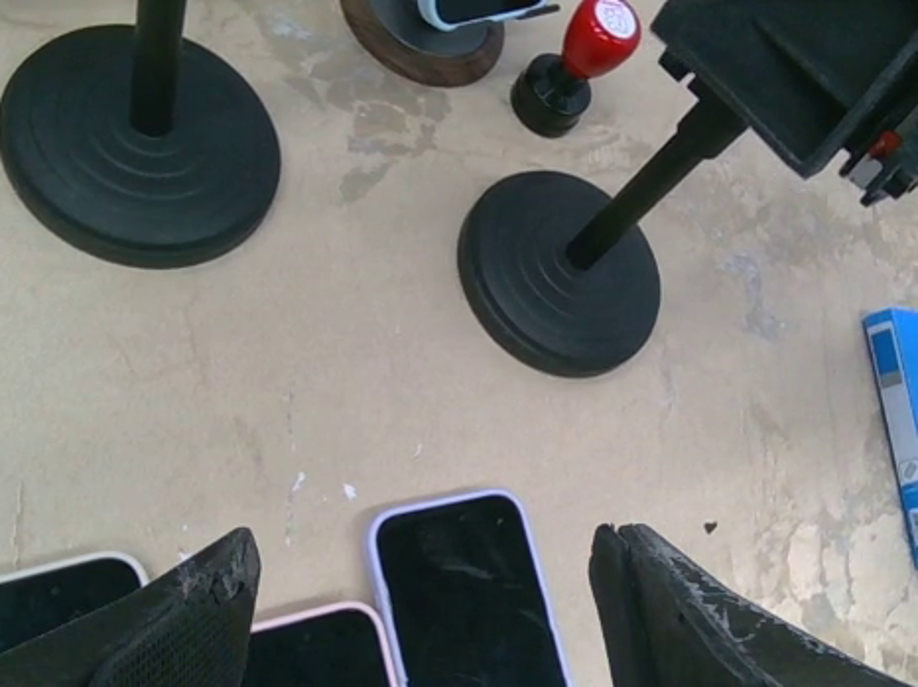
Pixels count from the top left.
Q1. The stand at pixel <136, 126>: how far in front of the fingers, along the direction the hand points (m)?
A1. 0.234 meters

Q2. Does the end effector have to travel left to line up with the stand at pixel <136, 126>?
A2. Yes

